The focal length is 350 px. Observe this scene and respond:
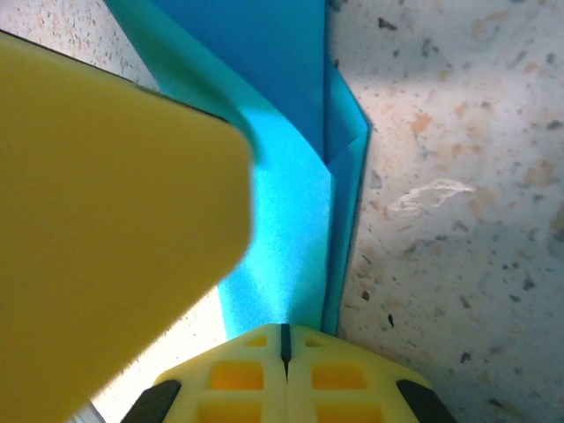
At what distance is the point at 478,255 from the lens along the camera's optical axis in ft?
0.20

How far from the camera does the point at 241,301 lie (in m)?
0.10

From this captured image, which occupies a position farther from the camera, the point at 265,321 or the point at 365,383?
the point at 265,321

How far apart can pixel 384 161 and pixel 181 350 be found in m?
0.11

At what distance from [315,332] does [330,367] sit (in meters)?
0.01

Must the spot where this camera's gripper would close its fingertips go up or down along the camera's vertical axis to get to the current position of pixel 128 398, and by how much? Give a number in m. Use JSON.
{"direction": "down", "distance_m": 0.068}

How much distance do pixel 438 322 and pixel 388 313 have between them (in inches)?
0.41

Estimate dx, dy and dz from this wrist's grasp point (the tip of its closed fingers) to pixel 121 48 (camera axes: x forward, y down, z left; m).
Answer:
(0.031, -0.095, 0.060)

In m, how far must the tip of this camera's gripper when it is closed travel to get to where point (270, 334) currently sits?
0.01

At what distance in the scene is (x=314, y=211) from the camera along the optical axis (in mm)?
78

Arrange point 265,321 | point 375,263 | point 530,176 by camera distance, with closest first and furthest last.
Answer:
point 530,176 < point 375,263 < point 265,321

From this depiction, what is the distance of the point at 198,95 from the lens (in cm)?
9.3

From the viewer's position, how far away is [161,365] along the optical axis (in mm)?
153

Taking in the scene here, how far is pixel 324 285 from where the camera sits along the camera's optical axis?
81 mm

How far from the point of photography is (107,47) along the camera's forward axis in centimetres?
13.0

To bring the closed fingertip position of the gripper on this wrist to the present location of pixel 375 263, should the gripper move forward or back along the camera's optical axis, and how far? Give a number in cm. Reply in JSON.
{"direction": "back", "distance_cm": 1.9}

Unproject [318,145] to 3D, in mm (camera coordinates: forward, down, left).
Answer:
(74, -15, -8)

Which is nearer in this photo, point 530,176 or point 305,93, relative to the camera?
point 530,176

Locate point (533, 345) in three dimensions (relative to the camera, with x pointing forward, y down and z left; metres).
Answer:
(0.057, 0.022, -0.042)

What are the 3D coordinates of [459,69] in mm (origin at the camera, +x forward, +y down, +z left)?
(56, -24, -29)

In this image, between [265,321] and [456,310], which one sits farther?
[265,321]

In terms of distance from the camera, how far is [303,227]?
0.08 metres

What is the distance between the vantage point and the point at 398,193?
0.221 ft

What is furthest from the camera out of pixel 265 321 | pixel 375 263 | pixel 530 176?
pixel 265 321

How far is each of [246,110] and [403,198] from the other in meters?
0.04
